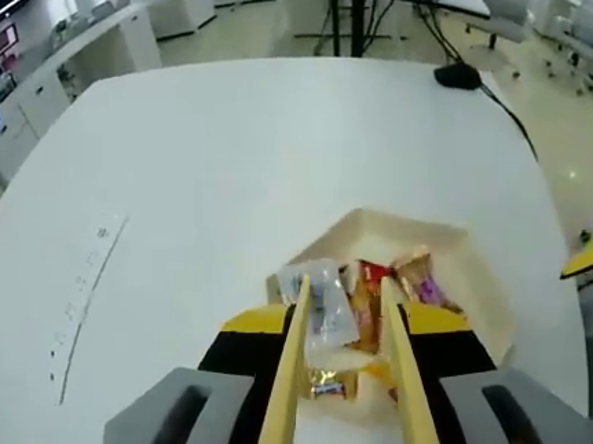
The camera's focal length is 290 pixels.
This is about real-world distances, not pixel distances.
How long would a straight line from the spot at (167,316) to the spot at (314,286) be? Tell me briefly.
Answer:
Just about 16.4 cm.
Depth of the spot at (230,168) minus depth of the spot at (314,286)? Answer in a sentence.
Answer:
The gap is 13.9 cm.
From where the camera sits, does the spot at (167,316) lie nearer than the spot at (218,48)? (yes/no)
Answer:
Yes
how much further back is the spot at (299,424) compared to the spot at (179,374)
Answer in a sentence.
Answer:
Depth difference is 13.9 cm.
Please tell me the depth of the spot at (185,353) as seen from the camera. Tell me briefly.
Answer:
About 25.4 cm.
